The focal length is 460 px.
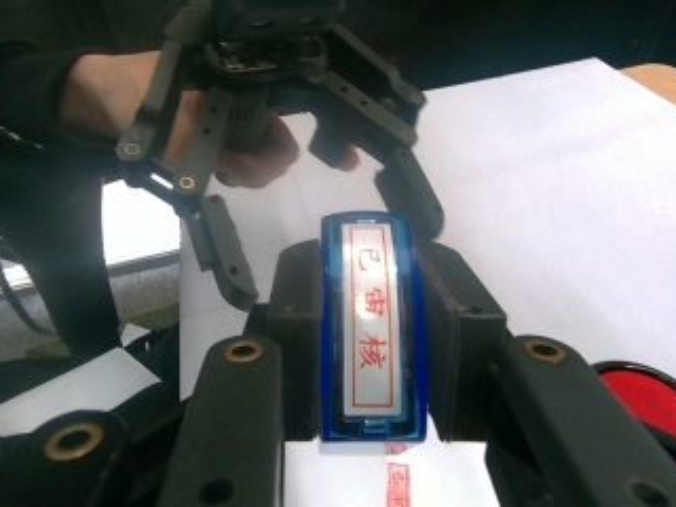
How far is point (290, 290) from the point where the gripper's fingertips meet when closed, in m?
0.03

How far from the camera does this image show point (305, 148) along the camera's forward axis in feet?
1.49

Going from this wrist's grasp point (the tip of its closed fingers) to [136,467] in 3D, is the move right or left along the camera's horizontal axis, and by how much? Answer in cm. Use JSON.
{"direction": "left", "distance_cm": 3.3}

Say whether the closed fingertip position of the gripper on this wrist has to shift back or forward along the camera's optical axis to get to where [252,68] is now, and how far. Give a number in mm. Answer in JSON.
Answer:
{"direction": "forward", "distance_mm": 66}

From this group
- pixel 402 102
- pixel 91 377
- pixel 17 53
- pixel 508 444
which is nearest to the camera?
pixel 508 444

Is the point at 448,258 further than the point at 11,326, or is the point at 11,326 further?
the point at 11,326

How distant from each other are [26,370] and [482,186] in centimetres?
39.2

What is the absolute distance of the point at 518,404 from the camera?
0.07 meters

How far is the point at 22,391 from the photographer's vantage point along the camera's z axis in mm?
320

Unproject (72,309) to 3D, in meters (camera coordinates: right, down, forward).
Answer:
(-0.273, 0.057, 0.460)

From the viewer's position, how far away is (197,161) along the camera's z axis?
0.17 metres

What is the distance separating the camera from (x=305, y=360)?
7.5 centimetres

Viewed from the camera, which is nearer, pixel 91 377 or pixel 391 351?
pixel 391 351

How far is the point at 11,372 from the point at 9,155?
0.17 meters

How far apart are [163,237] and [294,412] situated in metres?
1.44

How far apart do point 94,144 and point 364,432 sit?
0.25 meters

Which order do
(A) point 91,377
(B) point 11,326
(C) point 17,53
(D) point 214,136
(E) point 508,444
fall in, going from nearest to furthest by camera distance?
(E) point 508,444
(D) point 214,136
(C) point 17,53
(A) point 91,377
(B) point 11,326

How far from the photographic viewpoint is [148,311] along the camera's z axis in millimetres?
1237

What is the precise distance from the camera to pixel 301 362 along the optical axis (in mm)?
75

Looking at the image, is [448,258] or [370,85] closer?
[448,258]

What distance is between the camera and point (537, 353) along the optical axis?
0.07 m

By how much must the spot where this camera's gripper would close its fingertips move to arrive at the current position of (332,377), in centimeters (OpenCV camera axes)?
(-0.6, 1.3, -3.4)

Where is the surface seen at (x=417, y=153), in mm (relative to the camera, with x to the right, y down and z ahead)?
(75, -95, 436)

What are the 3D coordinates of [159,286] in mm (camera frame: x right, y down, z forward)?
(-512, 93, 1295)

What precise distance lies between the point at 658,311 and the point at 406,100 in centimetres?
21.9

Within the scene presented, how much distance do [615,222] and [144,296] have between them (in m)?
1.20

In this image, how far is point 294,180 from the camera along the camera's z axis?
0.42 m
